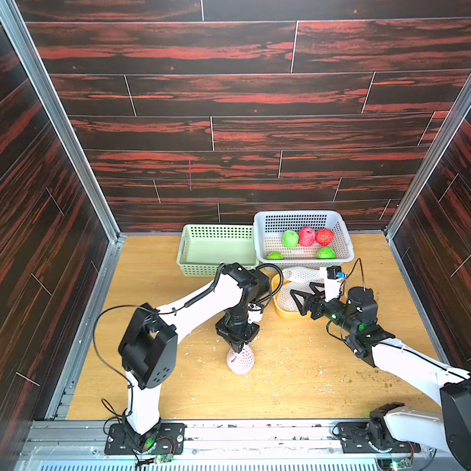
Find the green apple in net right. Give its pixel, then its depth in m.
(291, 239), 1.129 m
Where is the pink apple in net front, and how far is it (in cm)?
(307, 236), 112.1 cm
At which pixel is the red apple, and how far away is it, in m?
(324, 237), 1.124 m
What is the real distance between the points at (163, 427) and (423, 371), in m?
0.635
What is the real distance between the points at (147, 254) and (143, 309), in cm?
70.8
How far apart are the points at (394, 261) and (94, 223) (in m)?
1.185
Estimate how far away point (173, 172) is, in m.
1.010
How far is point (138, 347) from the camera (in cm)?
50.7
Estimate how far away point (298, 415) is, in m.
0.796
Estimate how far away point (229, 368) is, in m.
0.800
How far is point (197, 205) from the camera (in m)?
1.131
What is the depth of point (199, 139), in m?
0.913
